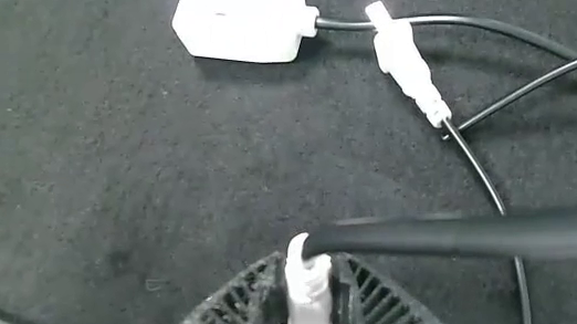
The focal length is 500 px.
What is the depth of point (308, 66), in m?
0.208
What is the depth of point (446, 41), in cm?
20.1
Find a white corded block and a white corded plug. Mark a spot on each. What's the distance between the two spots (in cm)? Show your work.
White corded block: pixel (239, 18), depth ~ 19.7 cm
White corded plug: pixel (399, 56), depth ~ 18.4 cm
Difference in the image plane ~ 6.4 cm
Depth difference = 19.7 - 18.4 = 1.3 cm
Straight-line distance = sqrt(difference in the image plane**2 + depth difference**2) = sqrt(6.4**2 + 1.3**2) = 6.5 cm
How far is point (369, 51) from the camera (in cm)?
20.5
